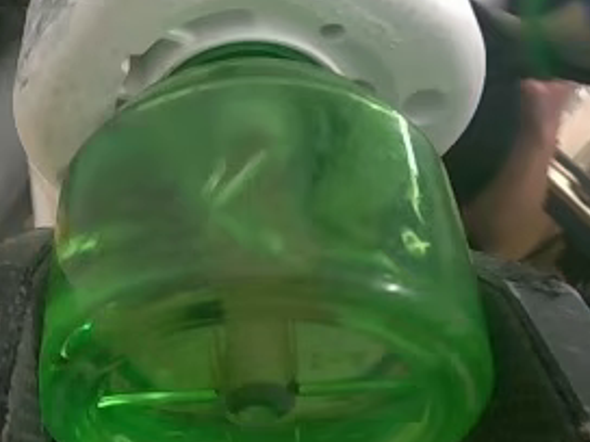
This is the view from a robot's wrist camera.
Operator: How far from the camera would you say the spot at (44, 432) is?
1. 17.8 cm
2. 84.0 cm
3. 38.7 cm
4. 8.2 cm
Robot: 4.
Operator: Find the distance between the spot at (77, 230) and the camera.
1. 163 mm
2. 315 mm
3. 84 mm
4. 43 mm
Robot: 3.
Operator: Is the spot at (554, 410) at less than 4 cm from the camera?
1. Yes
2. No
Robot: 2.
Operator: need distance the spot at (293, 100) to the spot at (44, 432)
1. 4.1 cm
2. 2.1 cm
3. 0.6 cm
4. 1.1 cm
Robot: 1.
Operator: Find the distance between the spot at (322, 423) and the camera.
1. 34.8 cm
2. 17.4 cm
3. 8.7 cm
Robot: 3.
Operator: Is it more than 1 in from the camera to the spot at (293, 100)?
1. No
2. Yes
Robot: 2.
